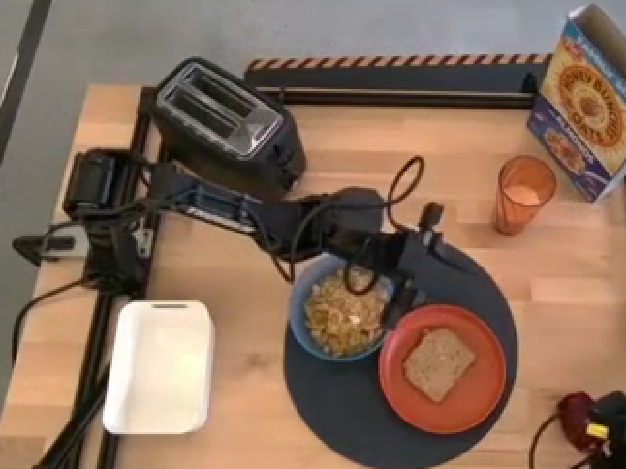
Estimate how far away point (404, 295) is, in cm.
82.1
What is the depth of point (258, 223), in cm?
77.4
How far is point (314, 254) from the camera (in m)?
0.802
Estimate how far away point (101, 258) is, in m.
0.891
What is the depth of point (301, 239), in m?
0.802
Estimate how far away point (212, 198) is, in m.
0.737
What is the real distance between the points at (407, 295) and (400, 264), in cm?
7.6
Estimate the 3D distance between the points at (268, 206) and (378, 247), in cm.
15.4
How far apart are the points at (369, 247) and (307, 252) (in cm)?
8.3
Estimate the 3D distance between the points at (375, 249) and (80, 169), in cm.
36.7
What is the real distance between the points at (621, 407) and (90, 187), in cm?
72.2
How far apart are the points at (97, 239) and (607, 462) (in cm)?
73.9
